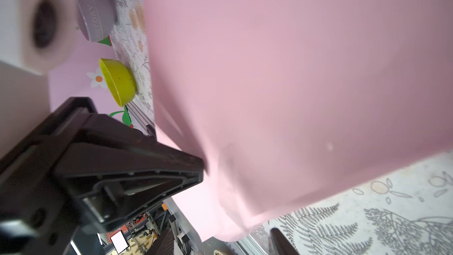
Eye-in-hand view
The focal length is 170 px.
Q1. need to line up on the yellow-green bowl at [120, 81], how much each way
A rough figure will do. Use a full sentence.
A1. The lateral and vertical move bringing the gripper in line with the yellow-green bowl at [120, 81] is 24cm left and 3cm up.

Q2. In this picture, the greyish bowl at [96, 19] is left of the gripper or right? Use a full sentence.
A2. Horizontally, the greyish bowl at [96, 19] is offset from the gripper to the left.

Q3. How far ahead, along the approach direction, is the greyish bowl at [96, 19] from the gripper fingers? A rough figure will do. Use a full sentence.
A3. The gripper's remaining advance to be level with the greyish bowl at [96, 19] is 31cm.

Q4. Tell me the along-axis distance from the gripper's tips to the yellow-green bowl at [120, 81]. A rough figure will do. Use a full sentence.
A4. The approach depth from the fingertips to the yellow-green bowl at [120, 81] is about 36cm.

Q5. Does the hand have to go higher or lower in its camera image to point at the greyish bowl at [96, 19]? Use a full sentence.
A5. In image space, the end effector points at the greyish bowl at [96, 19] after moving up.

